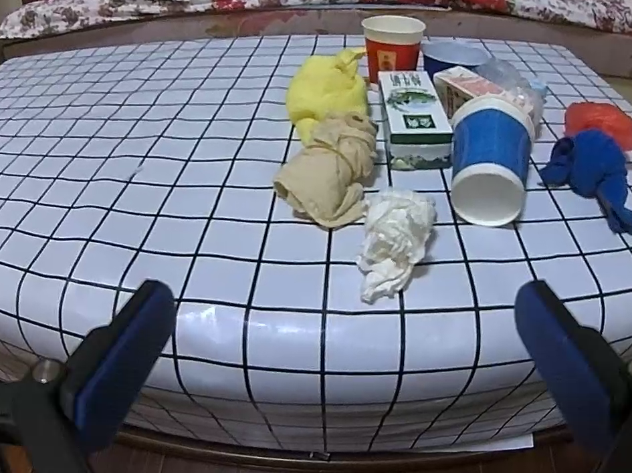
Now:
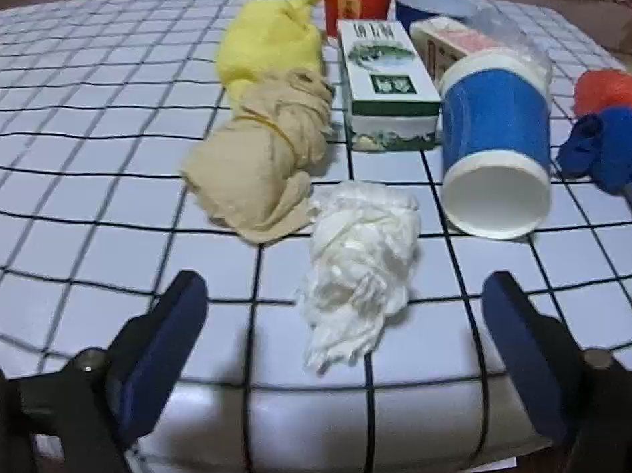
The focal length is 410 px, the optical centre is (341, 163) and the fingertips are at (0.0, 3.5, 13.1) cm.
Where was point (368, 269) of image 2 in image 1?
[400, 232]
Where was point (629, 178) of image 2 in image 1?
[596, 184]
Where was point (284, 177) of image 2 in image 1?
[345, 186]
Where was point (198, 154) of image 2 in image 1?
[286, 172]
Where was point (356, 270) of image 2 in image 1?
[393, 232]
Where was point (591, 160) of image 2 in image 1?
[567, 172]
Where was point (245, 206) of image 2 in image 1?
[320, 204]
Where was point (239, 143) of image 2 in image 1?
[313, 163]
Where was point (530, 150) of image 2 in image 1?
[509, 164]
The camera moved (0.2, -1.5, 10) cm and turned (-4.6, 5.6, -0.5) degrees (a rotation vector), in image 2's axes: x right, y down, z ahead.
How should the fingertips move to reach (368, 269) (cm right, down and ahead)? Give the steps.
Match in image 1: (400, 232)
Lens distortion: small
Without the rotation = (400, 232) rotated by (4.6, -5.6, 0.5) degrees = (359, 198)
Parallax in y = 198 − 269 = -71 px
Pixels from centre = 198 − 163 = 35 px
Depth = (focal length × move down − pixels from centre × move ahead) ÷ parallax = (410 × (-1.5) − 35 × 10) ÷ (-71) = (-615 − 350) ÷ (-71) = -965 ÷ (-71) = 13.6 cm
Right of the camera = (x − centre x) × depth ÷ focal length = (368 − 341) × 13.6 ÷ 410 = 0.9 cm
Down from the camera = (y − centre y) × depth ÷ focal length = (269 − 163) × 13.6 ÷ 410 = 3.5 cm
Offset = (right, down, depth) − fingertips = (0.9, 3.5, 13.6) − (0.0, 3.5, 13.1) = (0.9, 0.0, 0.5) cm
Between the fingers? yes
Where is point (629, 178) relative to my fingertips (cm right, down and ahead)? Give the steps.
Match in image 1: (596, 184)
Lens distortion: too large to triangulate
Depth ≈ 20.9 cm
Right of the camera ≈ 18.0 cm
Down from the camera ≈ 0.9 cm
Offset = (right, down, depth) − fingertips = (18.0, 0.9, 20.9) − (0.0, 3.5, 13.1) = (18.0, -2.6, 7.8) cm
Between the fingers? no
